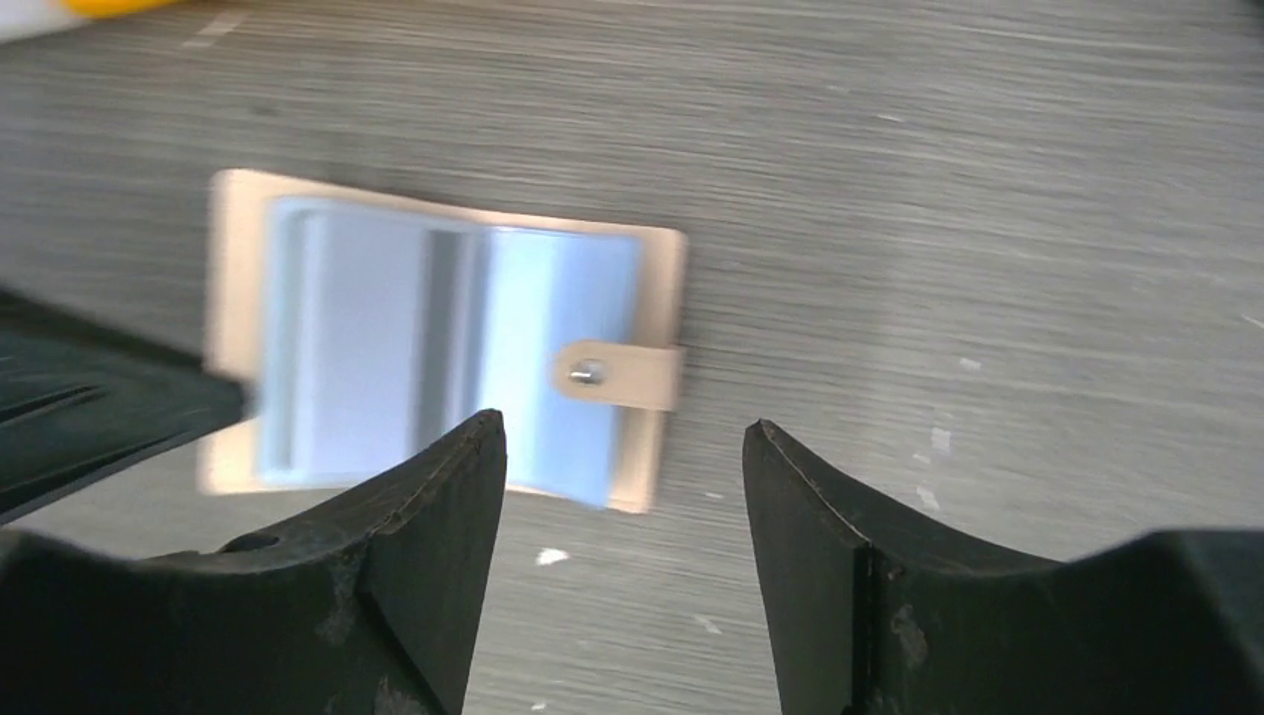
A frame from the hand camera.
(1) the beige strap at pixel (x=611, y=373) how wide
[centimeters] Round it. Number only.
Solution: 2
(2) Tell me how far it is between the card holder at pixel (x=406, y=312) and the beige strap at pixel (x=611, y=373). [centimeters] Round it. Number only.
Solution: 7
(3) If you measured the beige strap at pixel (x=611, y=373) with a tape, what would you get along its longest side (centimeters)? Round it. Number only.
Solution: 4
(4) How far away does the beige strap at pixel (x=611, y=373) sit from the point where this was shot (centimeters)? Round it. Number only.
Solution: 21
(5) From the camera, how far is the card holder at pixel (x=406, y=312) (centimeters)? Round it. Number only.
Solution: 22
